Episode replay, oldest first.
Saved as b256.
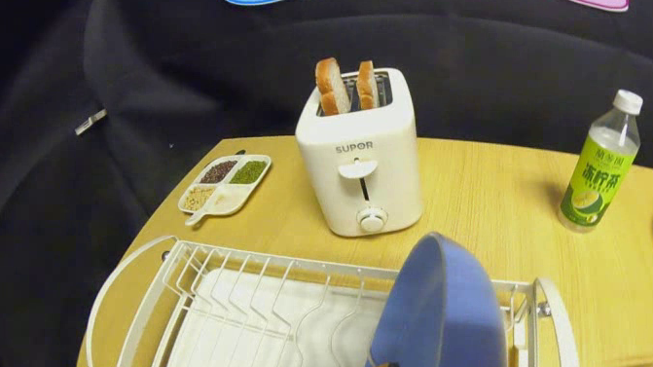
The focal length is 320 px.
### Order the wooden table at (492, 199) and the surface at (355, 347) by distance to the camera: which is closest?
The surface at (355, 347).

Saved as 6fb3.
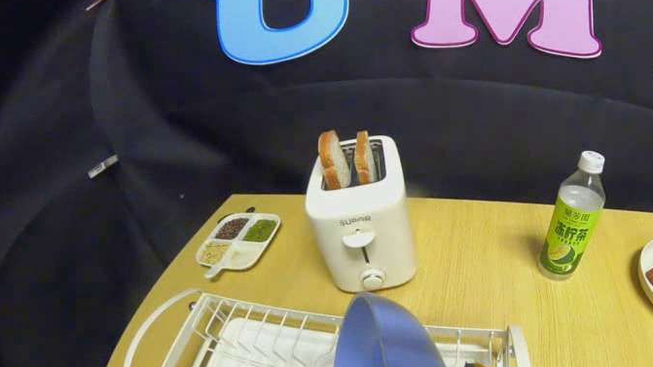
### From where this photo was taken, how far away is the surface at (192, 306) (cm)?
46.6cm.

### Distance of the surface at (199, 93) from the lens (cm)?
63.5cm.

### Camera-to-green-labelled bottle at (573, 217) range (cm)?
28.2cm.

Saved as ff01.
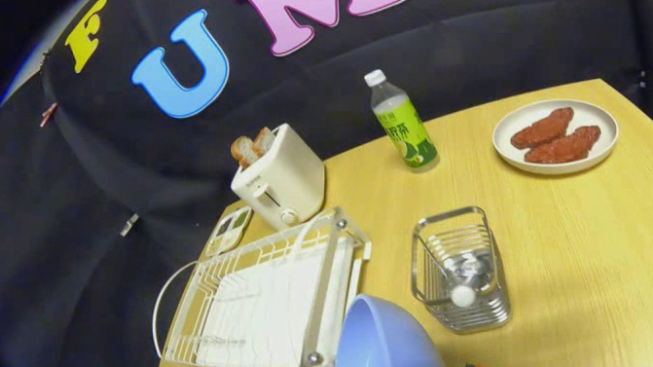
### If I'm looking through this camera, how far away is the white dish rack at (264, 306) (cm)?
48.7cm.

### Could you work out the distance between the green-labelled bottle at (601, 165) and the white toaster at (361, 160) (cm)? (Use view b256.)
24.6cm.

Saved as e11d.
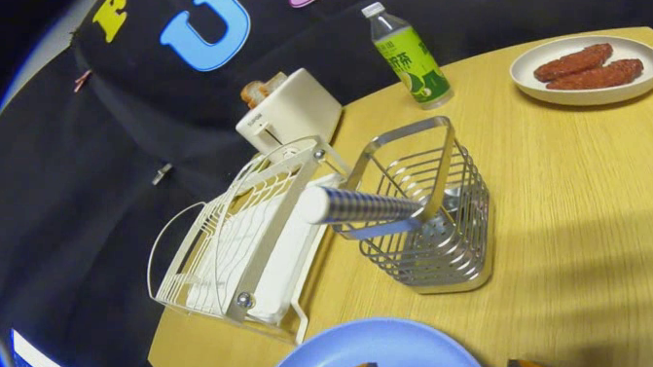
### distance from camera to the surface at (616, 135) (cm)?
19.7cm.

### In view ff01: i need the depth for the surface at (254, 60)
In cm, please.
71.9cm.

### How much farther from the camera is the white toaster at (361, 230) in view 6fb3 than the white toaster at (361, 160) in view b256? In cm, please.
5.0cm.

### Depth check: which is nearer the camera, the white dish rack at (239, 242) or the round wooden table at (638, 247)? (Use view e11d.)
The round wooden table.

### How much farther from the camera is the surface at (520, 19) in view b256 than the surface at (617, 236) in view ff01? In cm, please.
14.7cm.

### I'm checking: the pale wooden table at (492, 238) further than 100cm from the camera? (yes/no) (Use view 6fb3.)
No.

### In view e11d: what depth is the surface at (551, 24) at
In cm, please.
47.5cm.

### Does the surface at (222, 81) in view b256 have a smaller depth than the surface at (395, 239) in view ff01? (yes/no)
No.

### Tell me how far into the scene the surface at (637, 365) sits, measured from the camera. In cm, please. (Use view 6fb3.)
17.0cm.

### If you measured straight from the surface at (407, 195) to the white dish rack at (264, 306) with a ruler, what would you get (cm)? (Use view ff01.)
31.6cm.

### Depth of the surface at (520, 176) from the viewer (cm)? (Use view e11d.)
24.2cm.

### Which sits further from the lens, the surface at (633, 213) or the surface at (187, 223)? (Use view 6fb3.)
The surface at (187, 223).

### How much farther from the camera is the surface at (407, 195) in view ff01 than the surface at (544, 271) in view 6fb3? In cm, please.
16.3cm.

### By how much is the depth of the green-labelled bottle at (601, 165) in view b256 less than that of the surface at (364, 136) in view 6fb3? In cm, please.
21.7cm.

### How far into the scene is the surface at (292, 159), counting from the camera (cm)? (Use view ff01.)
61.8cm.

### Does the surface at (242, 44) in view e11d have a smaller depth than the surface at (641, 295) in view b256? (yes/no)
No.

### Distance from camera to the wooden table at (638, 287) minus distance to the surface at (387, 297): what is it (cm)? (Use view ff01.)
-19.5cm.

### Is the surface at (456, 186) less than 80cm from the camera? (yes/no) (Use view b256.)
Yes.

